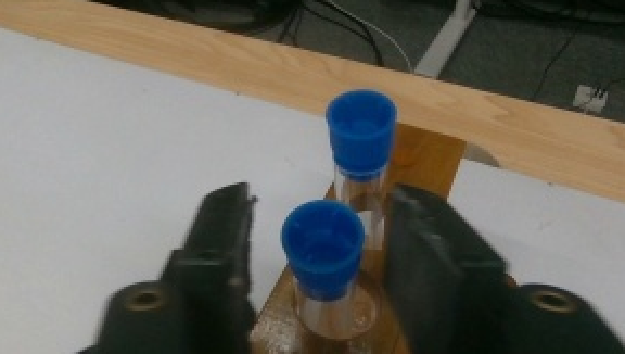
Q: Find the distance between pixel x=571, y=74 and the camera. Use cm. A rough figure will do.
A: 142 cm, roughly.
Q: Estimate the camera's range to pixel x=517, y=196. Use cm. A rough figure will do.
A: Roughly 26 cm from the viewpoint.
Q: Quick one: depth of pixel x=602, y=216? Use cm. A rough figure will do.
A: About 25 cm from the camera.
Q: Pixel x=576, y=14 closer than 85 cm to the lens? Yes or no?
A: no
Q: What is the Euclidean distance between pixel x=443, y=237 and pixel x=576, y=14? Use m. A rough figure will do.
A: Around 1.86 m.
